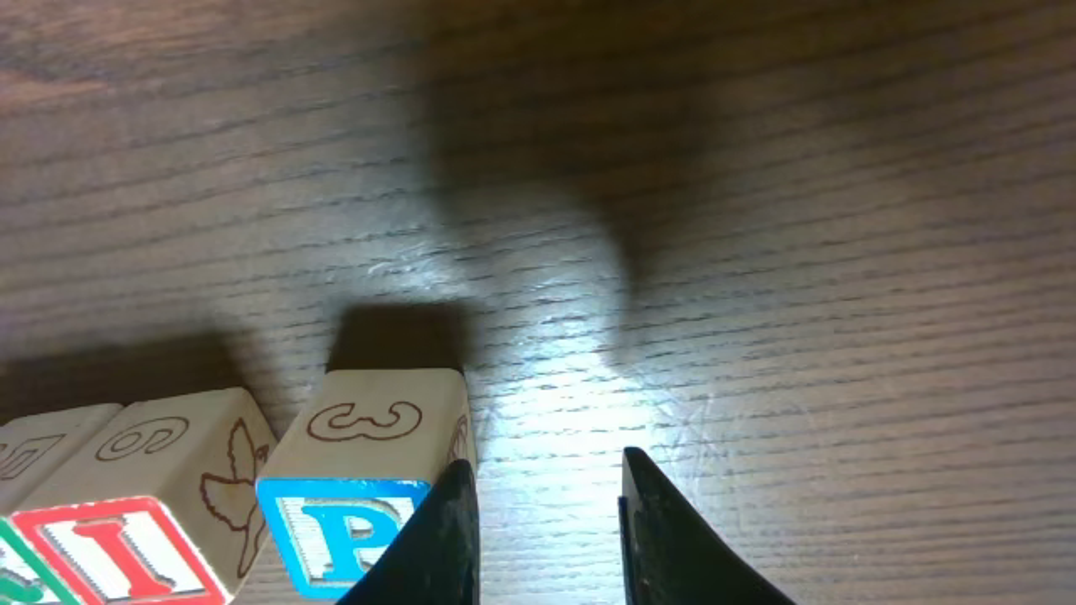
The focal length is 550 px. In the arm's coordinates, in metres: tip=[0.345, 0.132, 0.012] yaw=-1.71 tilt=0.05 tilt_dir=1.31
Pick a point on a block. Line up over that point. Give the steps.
Block: at (372, 442)
Where the gripper would land: (538, 419)
Offset right in the picture ~ -0.028 m
Offset up in the picture ~ 0.009 m, ignoring height (the point only appears below the landing spot because of the viewpoint)
Picture right, in the arm's axes = (cos(yaw), sin(yaw)) = (cos(-1.71), sin(-1.71)) = (-0.139, -0.990)
Picture up, in the arm's axes = (-sin(yaw), cos(yaw)) = (0.990, -0.139)
Move = offset right * picture right + offset up * picture up = -0.028 * (-0.139, -0.990) + 0.009 * (0.990, -0.139) = (0.013, 0.026) m
Target = tip + move = (0.345, 0.132) + (0.013, 0.026) = (0.358, 0.158) m
Distance to move = sqrt(0.013**2 + 0.026**2) = 0.029 m
Already lined up (within 0.02 m)? 0.029 >= 0.02, so no
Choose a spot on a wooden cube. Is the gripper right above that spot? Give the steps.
Wooden cube: at (42, 437)
Where the gripper would land: (538, 419)
Offset right in the picture ~ -0.102 m
Offset up in the picture ~ -0.001 m
Picture right, in the arm's axes = (cos(yaw), sin(yaw)) = (cos(-1.71), sin(-1.71)) = (-0.139, -0.990)
Picture up, in the arm's axes = (-sin(yaw), cos(yaw)) = (0.990, -0.139)
Move = offset right * picture right + offset up * picture up = -0.102 * (-0.139, -0.990) + (-0.001) * (0.990, -0.139) = (0.013, 0.101) m
Target = tip + move = (0.345, 0.132) + (0.013, 0.101) = (0.358, 0.233) m
Distance to move = sqrt(0.013**2 + 0.101**2) = 0.102 m
Lined up (within 0.02 m)? 0.102 >= 0.02, so no
